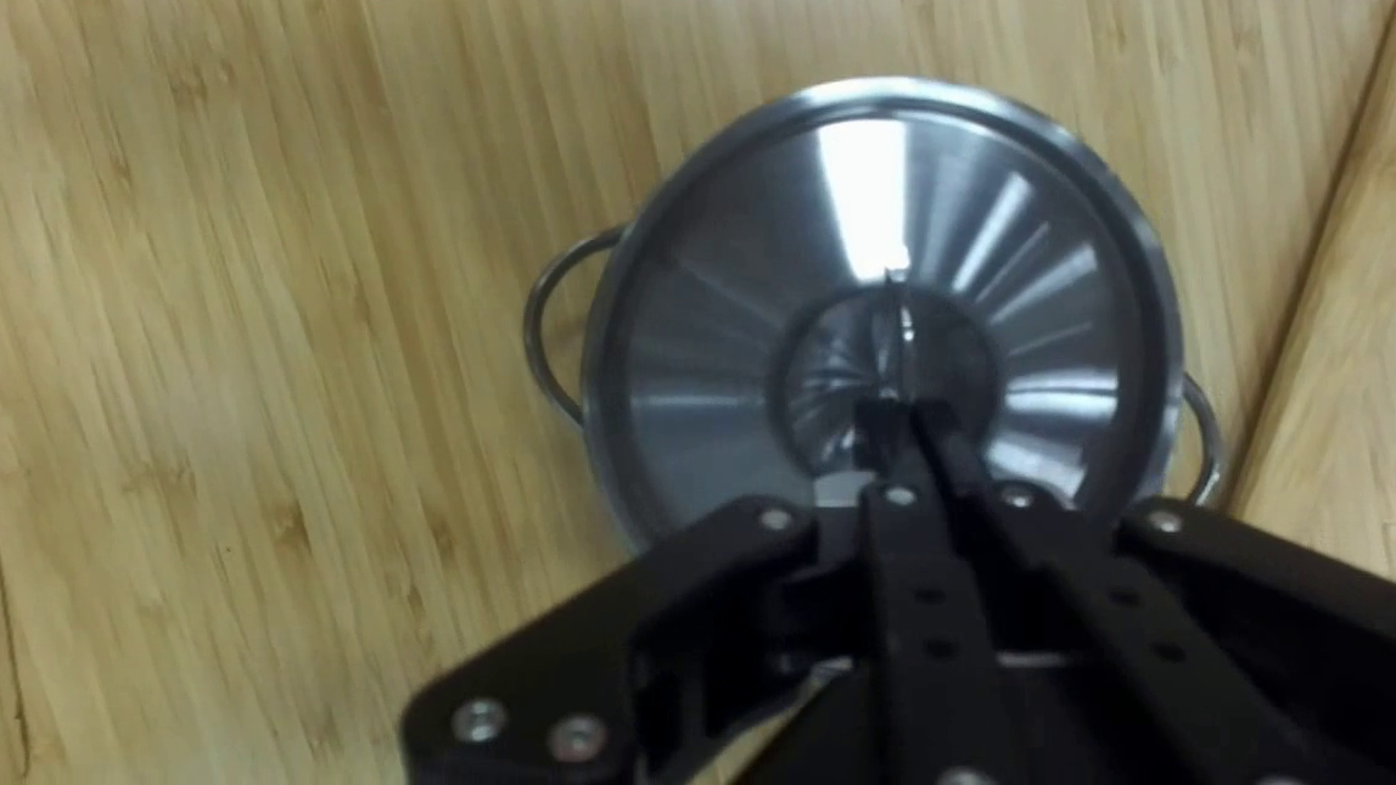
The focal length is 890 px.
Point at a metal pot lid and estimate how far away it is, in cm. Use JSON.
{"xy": [895, 245], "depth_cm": 16.7}
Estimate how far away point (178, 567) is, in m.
0.24
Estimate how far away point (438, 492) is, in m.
0.24
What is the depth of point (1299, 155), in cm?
23.1
